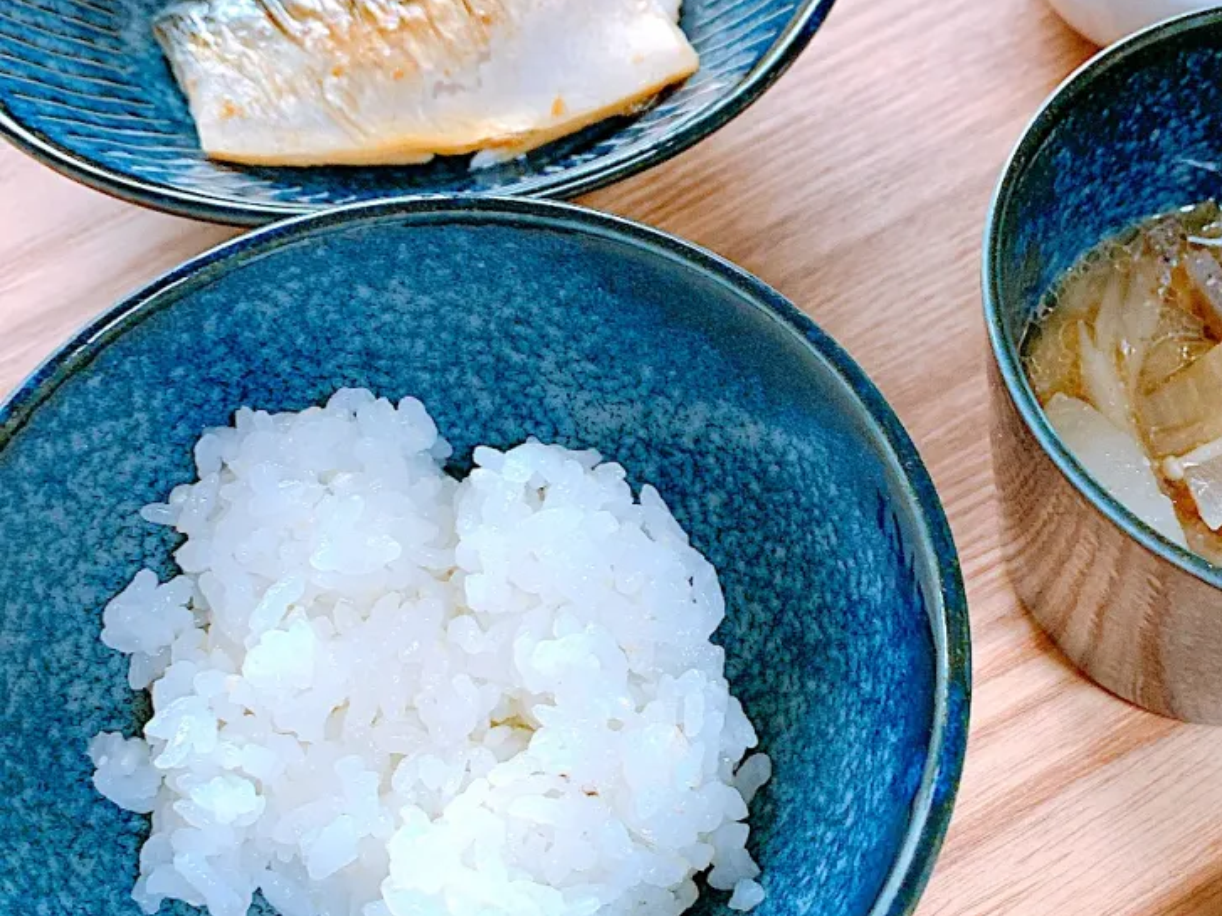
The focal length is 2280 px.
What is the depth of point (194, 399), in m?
0.307
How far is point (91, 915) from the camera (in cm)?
28.8
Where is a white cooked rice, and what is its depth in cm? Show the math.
Location: (432, 706)
Endpoints: (148, 513), (755, 894)
Size in the image = √((755 - 148)² + (894 - 513)²) = 717 px
Actual size ≈ 9.5 cm
Distance from the camera = focal length · actual size / size in the image = 2280 · 9.5 / 717 = 30.2 cm
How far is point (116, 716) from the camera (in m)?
0.304
